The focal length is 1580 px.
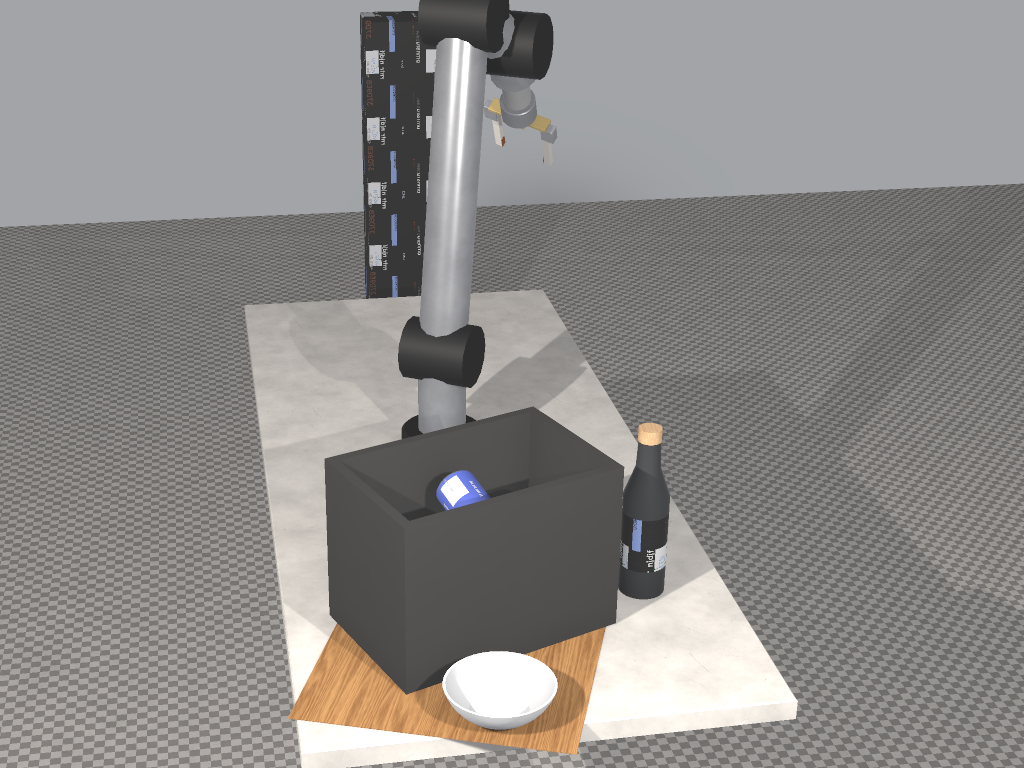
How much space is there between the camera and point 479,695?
1825mm

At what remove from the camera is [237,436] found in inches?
177.80

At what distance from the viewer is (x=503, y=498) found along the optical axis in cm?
181.2

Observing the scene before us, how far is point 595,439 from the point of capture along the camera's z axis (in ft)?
8.090

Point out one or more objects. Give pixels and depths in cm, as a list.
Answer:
- bottle [645, 520]: 198.8 cm

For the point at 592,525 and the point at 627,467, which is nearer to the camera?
the point at 592,525

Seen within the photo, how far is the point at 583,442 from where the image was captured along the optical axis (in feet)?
6.397

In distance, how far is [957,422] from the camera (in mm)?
4695

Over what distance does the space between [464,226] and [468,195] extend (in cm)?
4.5

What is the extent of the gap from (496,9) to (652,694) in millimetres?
978

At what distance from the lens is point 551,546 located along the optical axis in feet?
6.145

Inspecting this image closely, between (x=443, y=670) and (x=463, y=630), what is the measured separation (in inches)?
2.11

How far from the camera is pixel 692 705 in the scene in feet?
5.987

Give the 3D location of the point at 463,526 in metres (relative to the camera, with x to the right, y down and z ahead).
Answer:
(-0.055, 0.162, 1.788)

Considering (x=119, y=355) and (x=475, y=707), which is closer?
(x=475, y=707)

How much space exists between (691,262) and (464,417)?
367.9 centimetres

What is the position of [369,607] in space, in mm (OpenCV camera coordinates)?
(-169, 265, 1871)

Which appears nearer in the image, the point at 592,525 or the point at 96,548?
the point at 592,525
